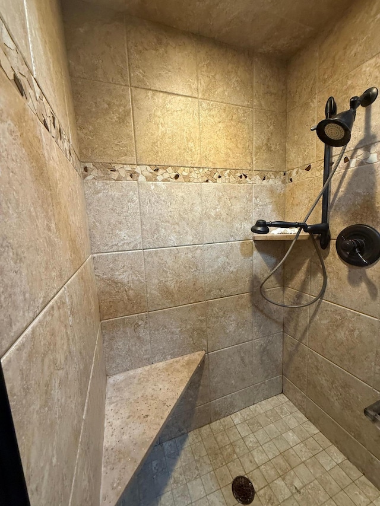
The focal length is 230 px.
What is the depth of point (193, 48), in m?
0.903
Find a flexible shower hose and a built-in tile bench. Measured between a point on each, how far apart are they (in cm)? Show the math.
Flexible shower hose: pixel (314, 245), depth ≈ 99.9 cm
Built-in tile bench: pixel (139, 417), depth ≈ 76.6 cm
Offset in the image plane ≈ 90.7 cm
Depth offset = 99.9 - 76.6 = 23.3 cm
Straight-line distance = sqrt(offset in the image plane^2 + depth offset^2) = sqrt(90.7^2 + 23.3^2) = 93.6 cm
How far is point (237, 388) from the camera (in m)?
1.171
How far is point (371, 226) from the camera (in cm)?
83.3
